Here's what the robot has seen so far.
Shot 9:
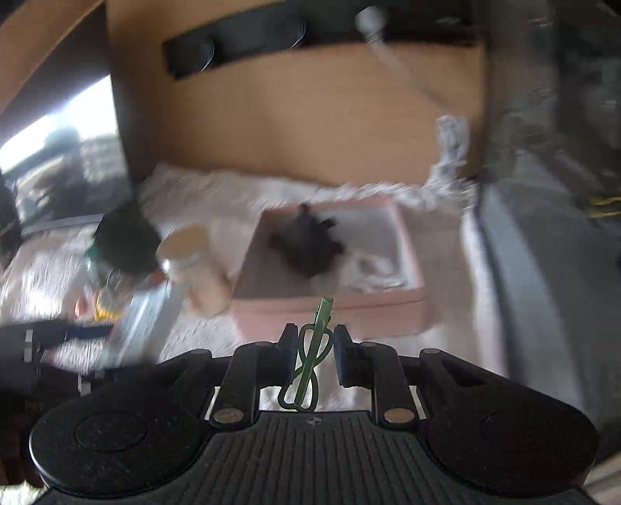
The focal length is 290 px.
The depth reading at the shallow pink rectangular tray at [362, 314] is 259 mm.
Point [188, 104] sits 417 mm from the camera.
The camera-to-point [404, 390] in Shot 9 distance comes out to 66 mm.
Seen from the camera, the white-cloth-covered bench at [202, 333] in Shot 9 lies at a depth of 330 mm.
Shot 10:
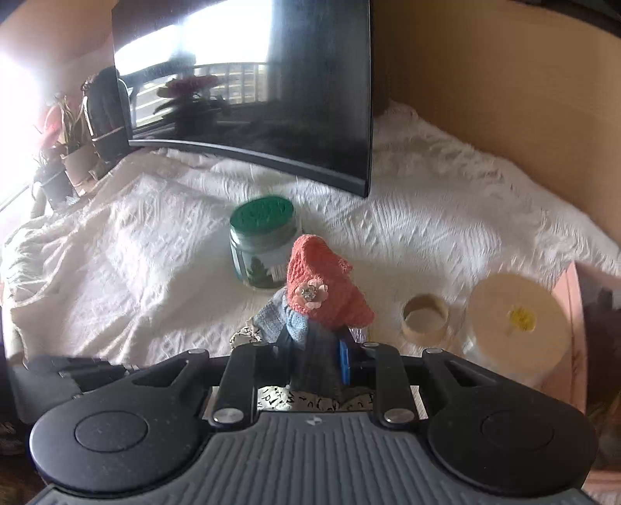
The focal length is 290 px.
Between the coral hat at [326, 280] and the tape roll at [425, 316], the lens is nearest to the coral hat.
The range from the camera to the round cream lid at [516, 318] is 128 mm.
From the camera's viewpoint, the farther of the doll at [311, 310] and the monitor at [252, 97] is the monitor.
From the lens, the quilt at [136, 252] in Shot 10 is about 339 mm away.
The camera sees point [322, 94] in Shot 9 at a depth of 370 mm.
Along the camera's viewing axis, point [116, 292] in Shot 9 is 343 mm out.
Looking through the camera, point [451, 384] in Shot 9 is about 65 mm away.
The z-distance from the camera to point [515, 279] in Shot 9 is 230 mm.
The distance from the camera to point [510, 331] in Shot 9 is 210 mm.
